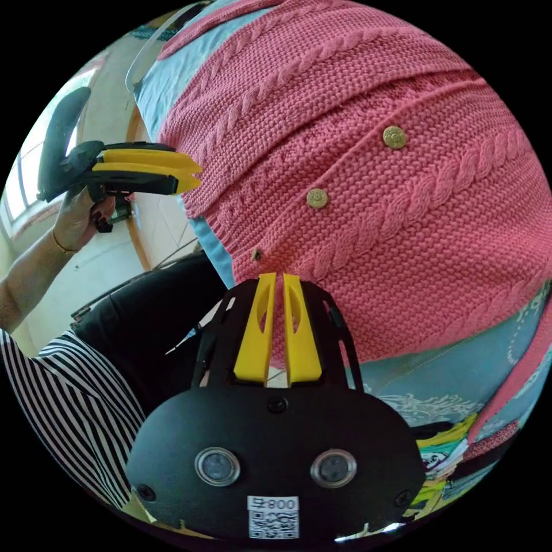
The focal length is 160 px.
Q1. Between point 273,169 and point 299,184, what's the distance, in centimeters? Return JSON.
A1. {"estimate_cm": 2.9}

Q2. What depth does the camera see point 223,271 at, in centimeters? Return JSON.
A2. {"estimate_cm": 23.4}

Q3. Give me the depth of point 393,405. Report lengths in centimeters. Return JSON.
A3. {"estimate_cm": 18.7}

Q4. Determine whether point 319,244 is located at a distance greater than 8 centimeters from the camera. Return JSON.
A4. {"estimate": true}

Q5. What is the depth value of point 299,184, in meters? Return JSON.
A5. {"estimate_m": 0.126}

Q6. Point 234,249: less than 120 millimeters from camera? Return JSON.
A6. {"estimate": false}

